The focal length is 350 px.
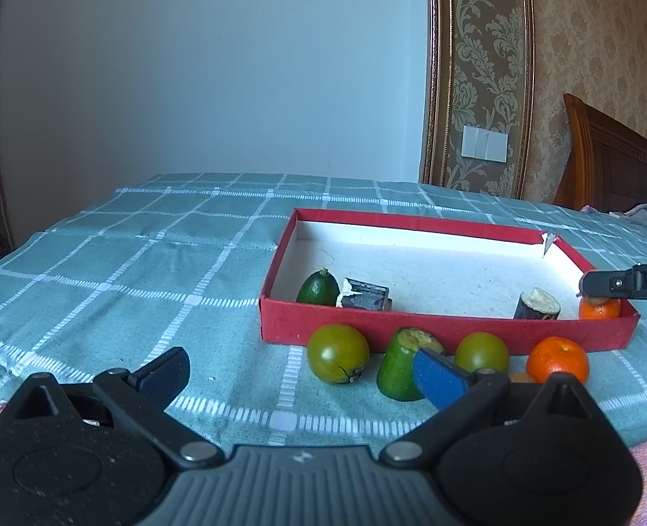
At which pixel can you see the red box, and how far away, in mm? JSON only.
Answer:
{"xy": [448, 332], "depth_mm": 199}

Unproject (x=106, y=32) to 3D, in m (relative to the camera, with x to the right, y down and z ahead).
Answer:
(-0.543, -0.599, 0.621)

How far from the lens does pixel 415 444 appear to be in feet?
0.21

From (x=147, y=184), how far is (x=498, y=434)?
0.67m

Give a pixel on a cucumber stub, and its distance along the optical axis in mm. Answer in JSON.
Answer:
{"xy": [401, 362], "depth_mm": 175}

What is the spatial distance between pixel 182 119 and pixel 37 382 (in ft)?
2.79

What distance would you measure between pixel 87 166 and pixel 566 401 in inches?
39.95

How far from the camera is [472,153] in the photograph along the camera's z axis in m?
0.88

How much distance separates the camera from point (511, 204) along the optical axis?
0.63 meters

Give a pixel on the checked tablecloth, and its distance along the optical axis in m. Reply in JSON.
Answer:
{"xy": [124, 259], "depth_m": 0.305}

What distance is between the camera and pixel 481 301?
277mm

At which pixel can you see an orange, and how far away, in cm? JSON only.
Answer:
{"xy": [599, 309], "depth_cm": 22.3}

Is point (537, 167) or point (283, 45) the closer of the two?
point (283, 45)

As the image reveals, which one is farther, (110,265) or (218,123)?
(218,123)

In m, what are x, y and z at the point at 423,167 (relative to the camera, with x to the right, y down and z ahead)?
(0.263, -0.249, 0.866)

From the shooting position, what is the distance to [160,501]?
42 mm

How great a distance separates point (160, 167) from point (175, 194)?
0.37 m

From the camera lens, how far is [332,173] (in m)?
0.90

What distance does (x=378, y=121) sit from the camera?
0.85 m

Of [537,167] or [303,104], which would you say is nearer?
[303,104]

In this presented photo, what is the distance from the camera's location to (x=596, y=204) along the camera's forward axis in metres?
0.97
